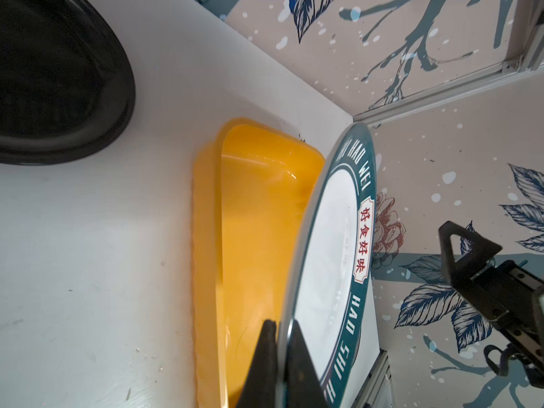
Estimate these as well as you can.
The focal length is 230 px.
The distance from the camera to point <273, 32> is 0.400 meters.
Point <370, 205> appears at a camera distance of 0.212 meters.
The estimated depth of point <399, 389> from the camera is 0.737 meters.
Along the camera's viewing axis, point <118, 63> is 0.213 meters out.
A straight line from point <118, 63> to point <467, 262> would be 0.414 meters long.
